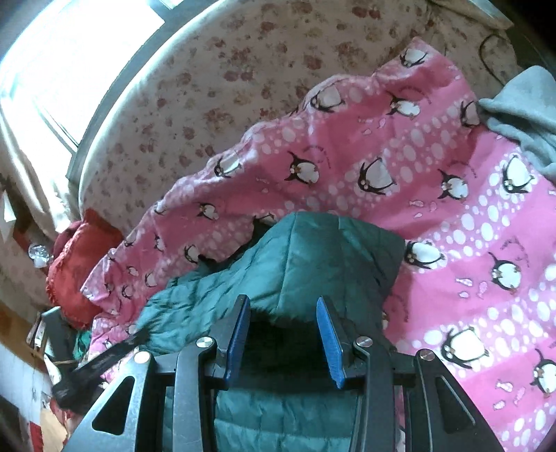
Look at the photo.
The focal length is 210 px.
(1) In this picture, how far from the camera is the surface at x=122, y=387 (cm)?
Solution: 4.7
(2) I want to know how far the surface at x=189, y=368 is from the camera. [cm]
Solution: 6.1
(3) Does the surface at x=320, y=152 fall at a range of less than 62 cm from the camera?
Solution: Yes.
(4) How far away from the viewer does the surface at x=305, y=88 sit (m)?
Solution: 0.270
